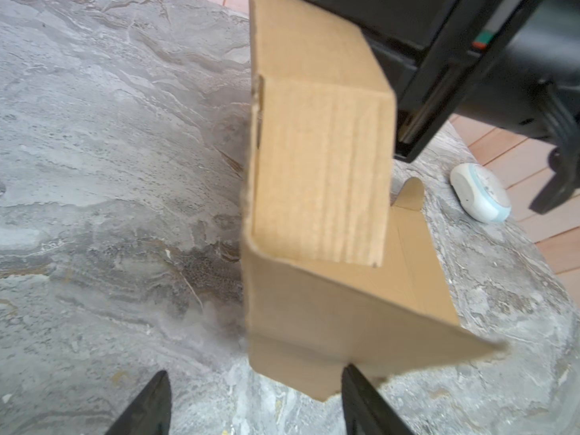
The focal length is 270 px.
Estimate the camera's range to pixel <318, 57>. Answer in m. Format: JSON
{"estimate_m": 0.095}
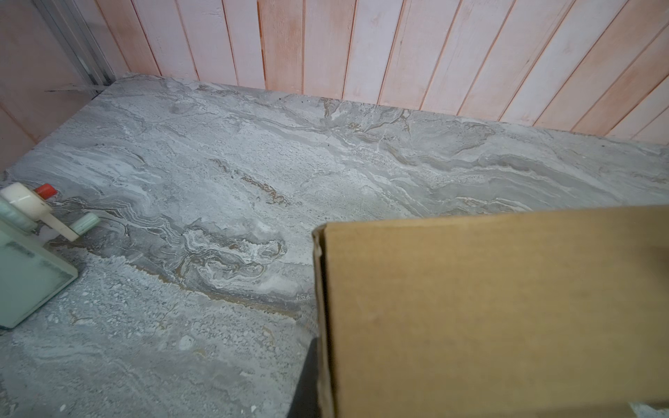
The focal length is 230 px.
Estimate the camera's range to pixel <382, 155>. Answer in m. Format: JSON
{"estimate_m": 0.338}
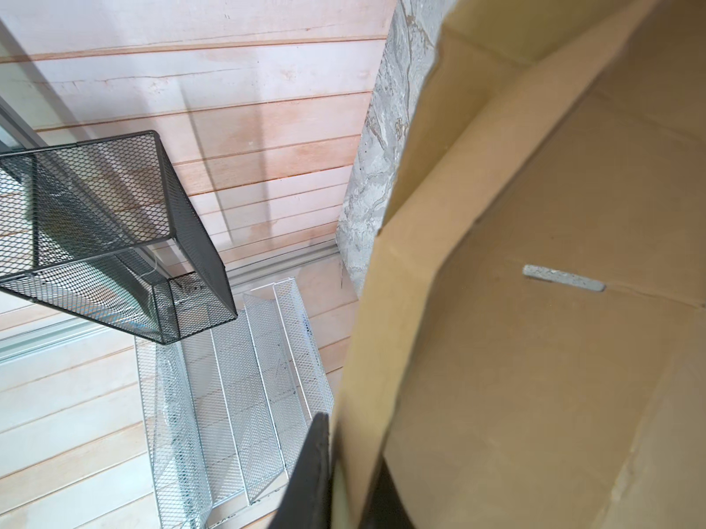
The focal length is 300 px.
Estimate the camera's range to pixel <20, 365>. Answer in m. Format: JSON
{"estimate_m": 0.559}
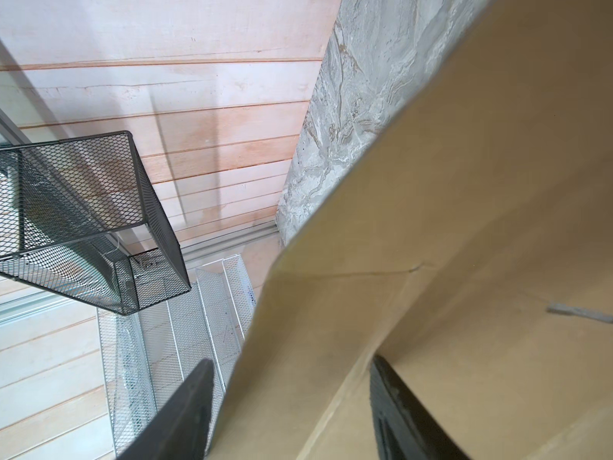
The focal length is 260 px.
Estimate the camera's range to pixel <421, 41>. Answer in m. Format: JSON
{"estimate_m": 0.222}
